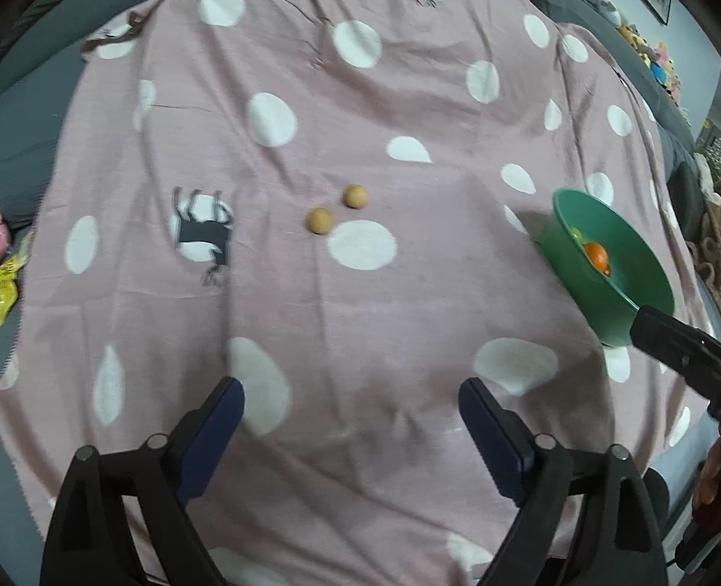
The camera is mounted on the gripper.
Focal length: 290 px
From the camera's point of view, is the point at column 295, row 171 or the point at column 512, row 209 farther away?

point at column 512, row 209

Report the point-to-point distance between the point at column 534, row 177 and the point at column 512, row 209. I need it in centimeters. Digits only.

15.4

For this image, determine the depth of the point at column 465, row 250. I need it in centimeters. Digits only.

29.3

